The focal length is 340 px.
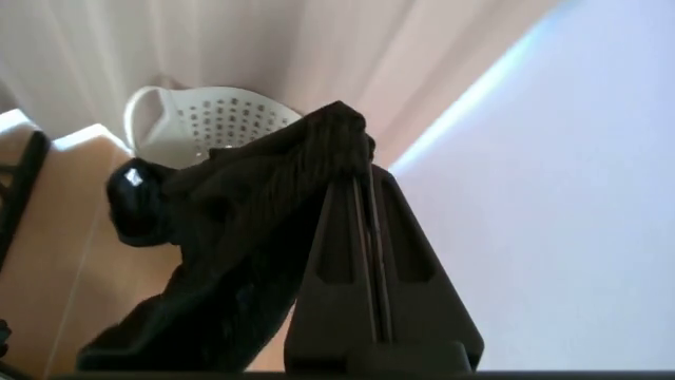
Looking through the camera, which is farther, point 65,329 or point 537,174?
point 65,329

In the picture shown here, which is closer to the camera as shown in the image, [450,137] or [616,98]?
[616,98]

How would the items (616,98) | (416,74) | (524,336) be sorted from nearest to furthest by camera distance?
(616,98)
(524,336)
(416,74)

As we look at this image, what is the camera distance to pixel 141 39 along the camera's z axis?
708 mm

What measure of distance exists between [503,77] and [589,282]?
1.382 feet

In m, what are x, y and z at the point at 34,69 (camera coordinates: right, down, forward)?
(-0.667, -0.267, 0.756)

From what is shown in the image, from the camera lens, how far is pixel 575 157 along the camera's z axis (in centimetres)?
54.2

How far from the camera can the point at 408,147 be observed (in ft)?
3.273

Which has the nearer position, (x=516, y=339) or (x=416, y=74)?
(x=516, y=339)

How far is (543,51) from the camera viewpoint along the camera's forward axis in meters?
0.618

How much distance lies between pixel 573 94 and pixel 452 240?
386 mm

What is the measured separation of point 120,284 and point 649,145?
43.29 inches

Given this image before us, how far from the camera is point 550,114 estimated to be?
59.4cm

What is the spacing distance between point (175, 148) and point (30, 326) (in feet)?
1.719

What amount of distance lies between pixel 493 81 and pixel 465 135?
0.129m

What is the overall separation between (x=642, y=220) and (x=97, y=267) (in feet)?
3.657

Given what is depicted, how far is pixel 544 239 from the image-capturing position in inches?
22.71

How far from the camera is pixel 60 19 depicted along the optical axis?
0.678 m

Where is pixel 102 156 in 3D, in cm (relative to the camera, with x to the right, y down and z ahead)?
(-68.0, -9.5, 100.0)

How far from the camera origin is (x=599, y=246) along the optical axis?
491 millimetres

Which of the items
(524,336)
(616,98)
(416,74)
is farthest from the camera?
(416,74)

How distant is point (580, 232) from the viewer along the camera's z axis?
20.46 inches

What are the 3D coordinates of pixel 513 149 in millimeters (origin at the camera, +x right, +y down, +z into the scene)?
(345, -77, 661)
